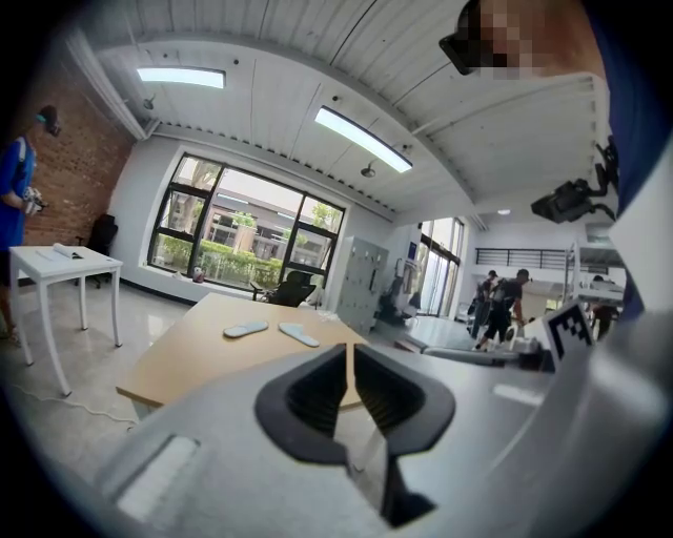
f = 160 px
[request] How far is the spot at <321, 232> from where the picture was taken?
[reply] Roughly 319 cm
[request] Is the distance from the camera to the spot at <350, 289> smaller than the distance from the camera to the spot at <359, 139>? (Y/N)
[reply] N
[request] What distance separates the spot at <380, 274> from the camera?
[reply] Roughly 301 cm
